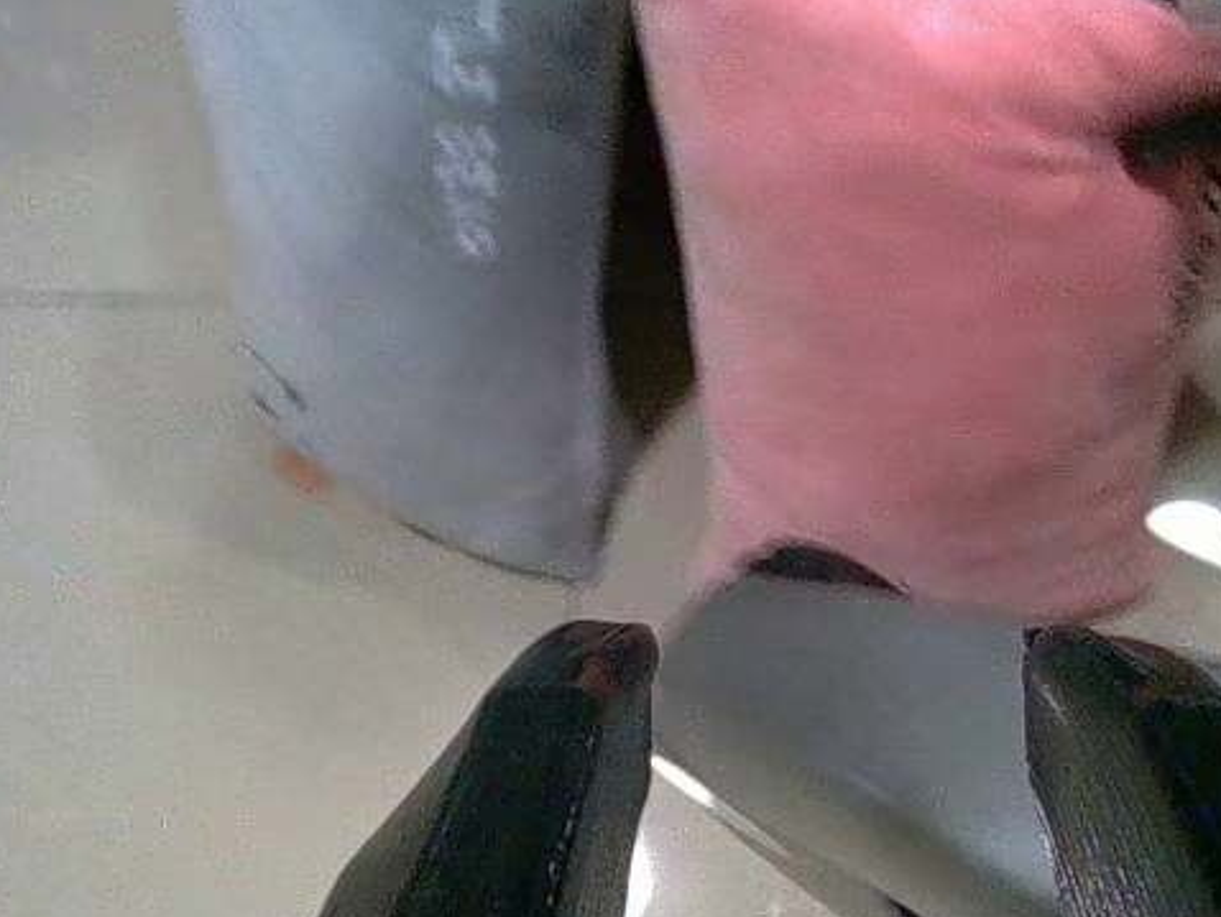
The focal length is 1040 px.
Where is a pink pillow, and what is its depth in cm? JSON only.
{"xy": [936, 266], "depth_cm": 39.1}
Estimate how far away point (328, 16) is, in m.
0.418
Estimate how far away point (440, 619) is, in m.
0.621
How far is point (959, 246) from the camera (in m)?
0.383
